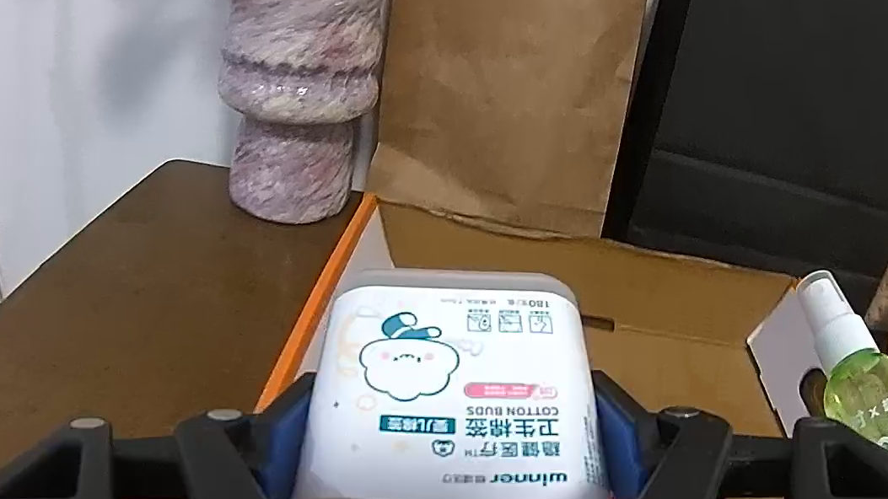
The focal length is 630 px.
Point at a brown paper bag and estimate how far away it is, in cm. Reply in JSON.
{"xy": [512, 30], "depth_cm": 48.4}
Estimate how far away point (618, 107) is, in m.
0.498
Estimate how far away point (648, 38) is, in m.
0.518
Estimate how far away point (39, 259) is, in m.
0.725
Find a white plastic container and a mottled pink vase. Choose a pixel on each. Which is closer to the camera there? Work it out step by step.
White plastic container: at (451, 437), depth ≈ 11.5 cm
Mottled pink vase: at (301, 53), depth ≈ 44.1 cm
Compare the depths: 11.5 < 44.1
Answer: white plastic container
